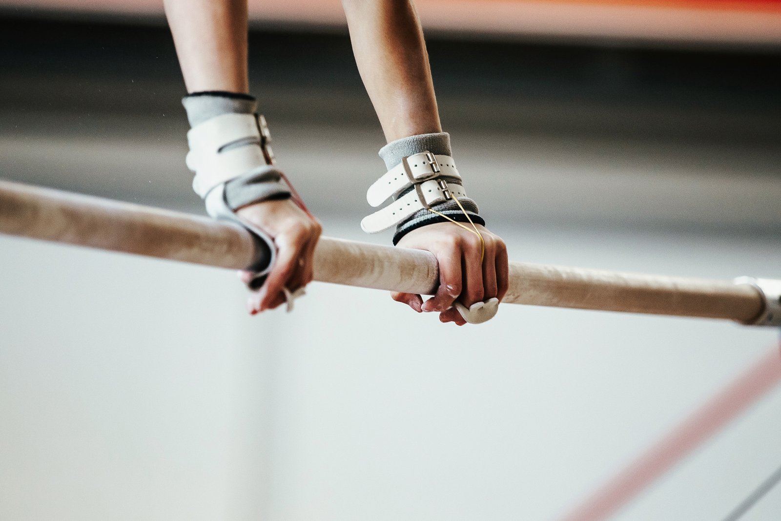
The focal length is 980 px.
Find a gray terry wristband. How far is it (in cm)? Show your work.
Position in the image: (254, 178)
Opposite edges: (209, 91), (265, 200)
Size in the image = √((265 − 209)² + (200 − 91)²) = 123 px
True size ≈ 10.5 cm
Depth = focal length × true size / size in the image = 980 × 10.5 / 123 = 83.7 cm
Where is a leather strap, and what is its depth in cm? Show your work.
Position in the image: (410, 204)
Opposite edges: (361, 228), (459, 184)
Size in the image = √((459 − 361)² + (228 − 184)²) = 107 px
True size ≈ 11.3 cm
Depth = focal length × true size / size in the image = 980 × 11.3 / 107 = 103.5 cm
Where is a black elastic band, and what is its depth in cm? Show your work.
Position in the image: (437, 219)
Opposite edges: (393, 236), (478, 215)
Size in the image = √((478 − 393)² + (236 − 215)²) = 88 px
True size ≈ 9.0 cm
Depth = focal length × true size / size in the image = 980 × 9.0 / 88 = 100.2 cm
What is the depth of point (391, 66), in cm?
102.5
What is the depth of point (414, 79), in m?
1.028
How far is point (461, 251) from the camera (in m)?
0.961
